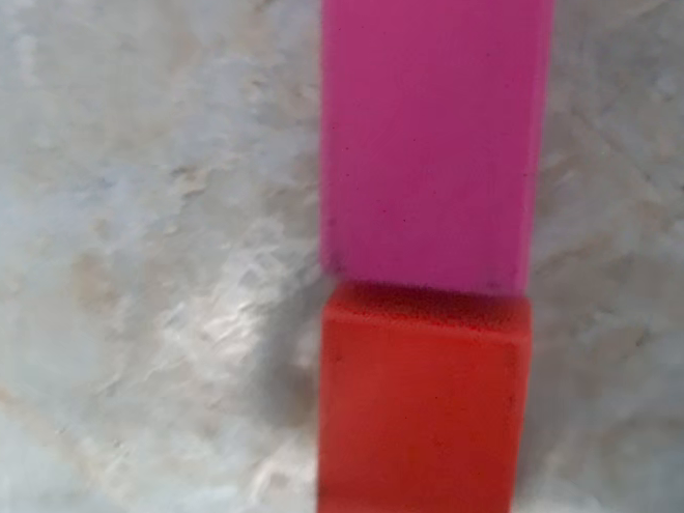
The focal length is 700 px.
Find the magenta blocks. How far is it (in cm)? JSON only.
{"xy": [438, 12], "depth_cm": 8.5}
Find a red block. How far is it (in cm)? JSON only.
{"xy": [418, 474], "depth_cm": 10.3}
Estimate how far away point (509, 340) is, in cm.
9.5
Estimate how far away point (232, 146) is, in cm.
11.1
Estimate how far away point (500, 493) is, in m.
0.10
